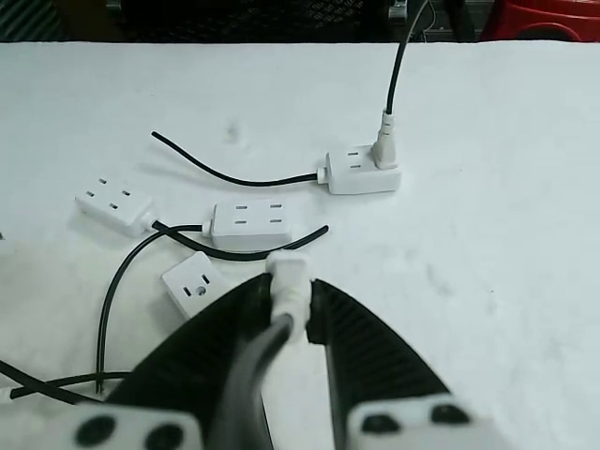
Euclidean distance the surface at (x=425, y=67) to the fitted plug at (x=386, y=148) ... 14.6 centimeters
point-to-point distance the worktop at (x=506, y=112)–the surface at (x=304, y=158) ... 16.2 centimeters
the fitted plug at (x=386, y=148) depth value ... 27.2 centimeters
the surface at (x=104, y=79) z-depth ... 39.6 centimeters
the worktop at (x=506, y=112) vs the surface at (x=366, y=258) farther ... The worktop at (x=506, y=112)
